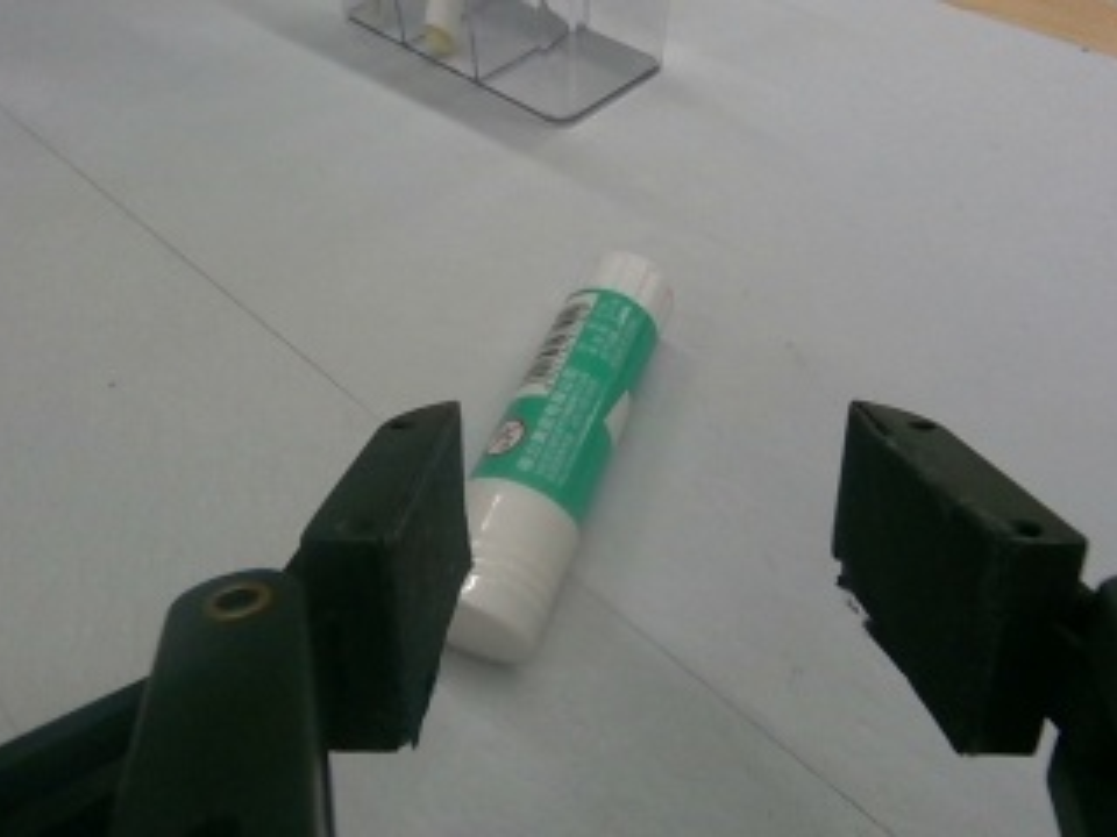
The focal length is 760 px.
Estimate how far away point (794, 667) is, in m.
0.149
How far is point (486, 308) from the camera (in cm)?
20.8
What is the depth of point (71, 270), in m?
0.218
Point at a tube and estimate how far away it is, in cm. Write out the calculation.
Pixel: (567, 448)
Edge pixels: (495, 433), (603, 474)
Size in pixels = √((603 − 495)² + (474 − 433)²) = 116 px
Actual size ≈ 2.3 cm
Distance = focal length × actual size / size in pixels = 760 × 2.3 / 116 = 15.1 cm
